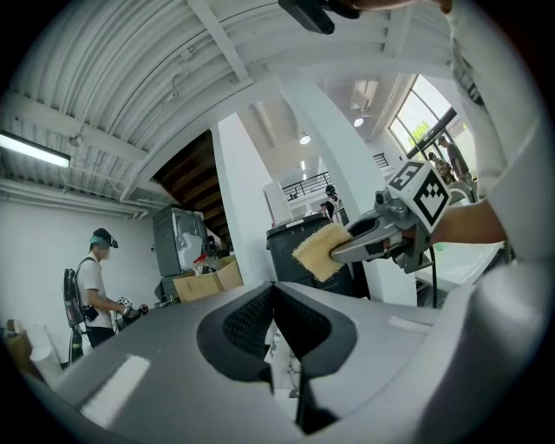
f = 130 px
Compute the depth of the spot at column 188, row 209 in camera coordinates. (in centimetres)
around 165.0 centimetres

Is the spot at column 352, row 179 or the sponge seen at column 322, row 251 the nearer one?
the sponge seen at column 322, row 251

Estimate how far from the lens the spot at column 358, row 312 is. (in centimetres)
around 5.3 centimetres

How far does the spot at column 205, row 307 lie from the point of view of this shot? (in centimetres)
around 6.2 centimetres

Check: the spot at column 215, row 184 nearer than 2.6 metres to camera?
yes

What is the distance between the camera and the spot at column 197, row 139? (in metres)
around 1.577 metres

